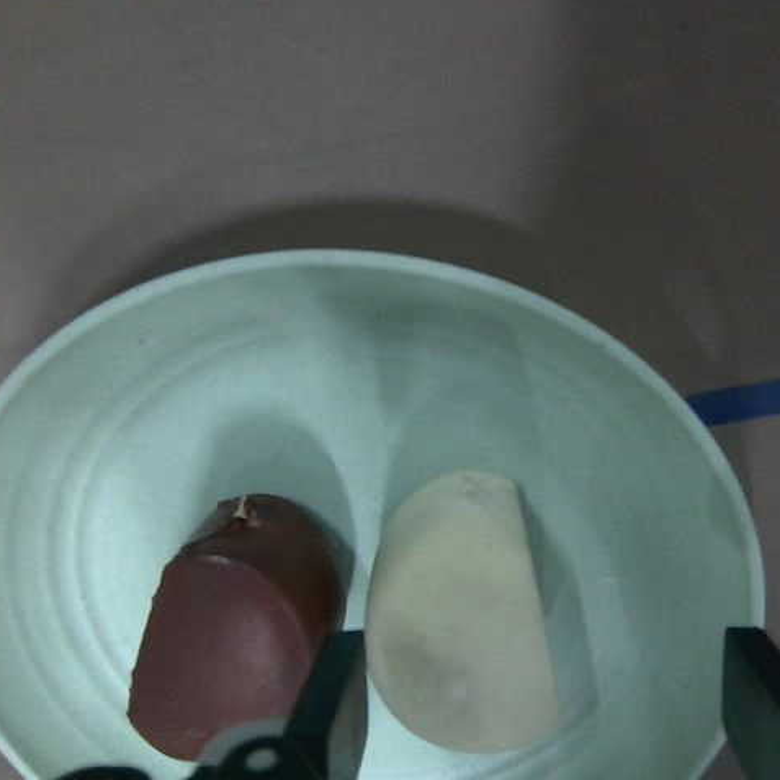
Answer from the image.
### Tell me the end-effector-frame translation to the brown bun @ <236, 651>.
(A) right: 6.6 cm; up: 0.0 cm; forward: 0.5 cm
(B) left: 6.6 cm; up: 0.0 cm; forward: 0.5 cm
(B)

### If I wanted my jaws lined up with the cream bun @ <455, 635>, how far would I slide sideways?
left: 1.9 cm

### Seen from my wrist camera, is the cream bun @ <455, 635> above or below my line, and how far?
up: 0.4 cm

